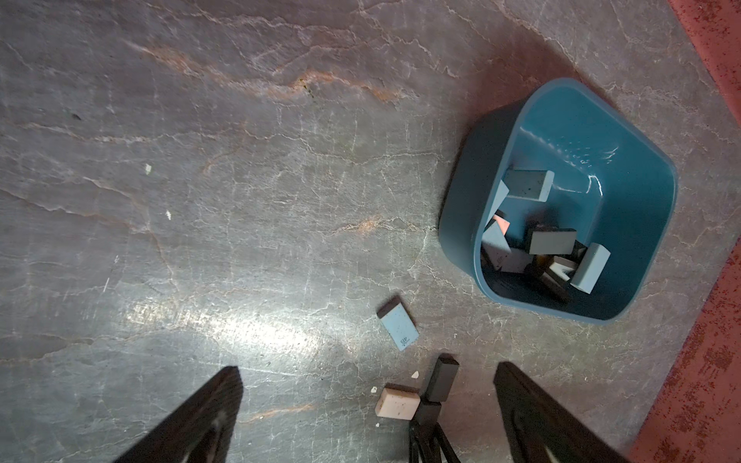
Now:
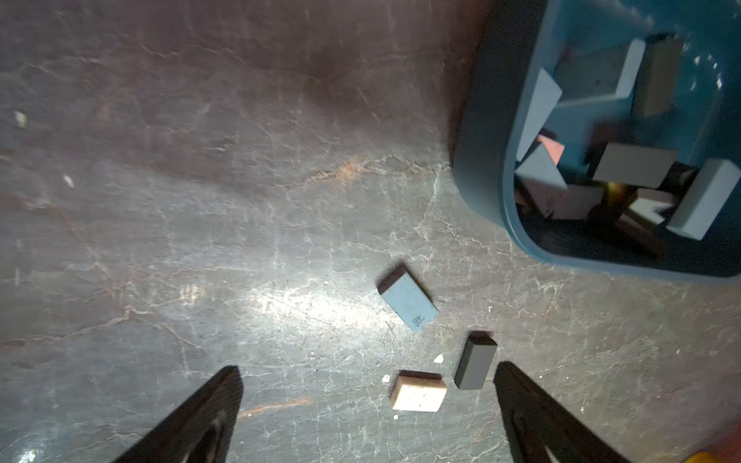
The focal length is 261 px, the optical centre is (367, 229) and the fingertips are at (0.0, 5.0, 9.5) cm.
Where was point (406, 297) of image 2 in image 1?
[398, 322]
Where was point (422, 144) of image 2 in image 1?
[418, 212]
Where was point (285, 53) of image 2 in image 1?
[338, 145]
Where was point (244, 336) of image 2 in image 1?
[271, 346]
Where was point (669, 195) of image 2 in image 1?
[572, 262]
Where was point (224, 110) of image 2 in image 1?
[290, 177]
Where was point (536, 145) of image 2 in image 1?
[493, 221]
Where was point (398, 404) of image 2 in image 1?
[381, 412]
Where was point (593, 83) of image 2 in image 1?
[527, 189]
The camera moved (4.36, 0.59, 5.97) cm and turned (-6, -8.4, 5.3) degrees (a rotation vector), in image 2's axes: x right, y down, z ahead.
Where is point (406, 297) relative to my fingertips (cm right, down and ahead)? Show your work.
Same point in image 1: (398, 322)
Lens distortion: small
Without the rotation = (398, 322) rotated by (6, 8.4, -5.3) degrees = (443, 290)
Disparity in x = 443 − 406 = 37 px
Pixels from centre = 443 − 367 = 76 px
Depth = (focal length × move right − pixels from centre × move ahead) / disparity = (261 × 4.36 − 76 × 5.97) / 37 = (1137.96 − 453.72) / 37 = 684.24 / 37 = 18.5 cm
Right of the camera ≈ 2.8 cm
Down from the camera ≈ 4.5 cm
From the fingertips = (right, down, depth) − fingertips = (2.8, 4.5, 18.5) − (0.0, 5.0, 9.5) = (2.8, -0.5, 9.0) cm
Is that point where the fingertips would close? no
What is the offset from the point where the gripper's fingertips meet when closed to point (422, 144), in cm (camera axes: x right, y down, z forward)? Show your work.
Same point in image 1: (418, 212)
Lens distortion: small
Without the rotation = (418, 212) rotated by (6, 8.4, -5.3) degrees = (457, 176)
Disparity in x = 457 − 422 = 35 px
Pixels from centre = 457 − 367 = 90 px
Depth = (focal length × move right − pixels from centre × move ahead) / disparity = (261 × 4.36 − 90 × 5.97) / 35 = (1137.96 − 537.3) / 35 = 600.66 / 35 = 17.2 cm
Right of the camera ≈ 3.6 cm
Down from the camera ≈ -5.3 cm
From the fingertips = (right, down, depth) − fingertips = (3.6, -5.3, 17.2) − (0.0, 5.0, 9.5) = (3.6, -10.3, 7.7) cm
Is that point where the fingertips would close? no
